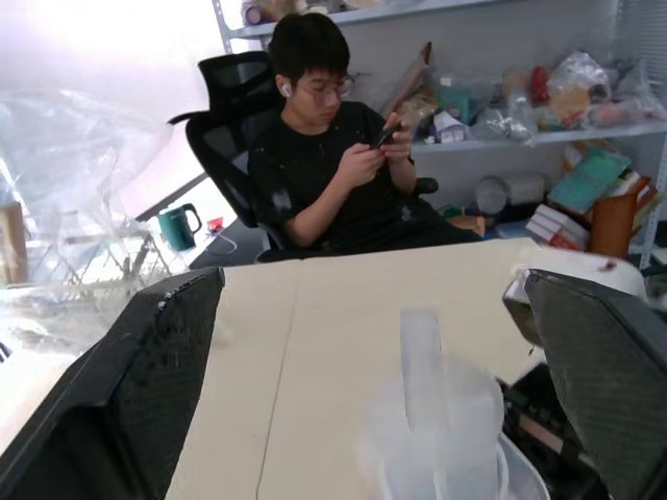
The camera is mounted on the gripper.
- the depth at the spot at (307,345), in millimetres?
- around 488 mm
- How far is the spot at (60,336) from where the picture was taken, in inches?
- around 16.4 in
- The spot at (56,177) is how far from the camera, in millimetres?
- around 381 mm
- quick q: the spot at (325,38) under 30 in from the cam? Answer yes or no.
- no
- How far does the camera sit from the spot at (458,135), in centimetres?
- around 143.4 cm
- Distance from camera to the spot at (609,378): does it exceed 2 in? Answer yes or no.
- yes
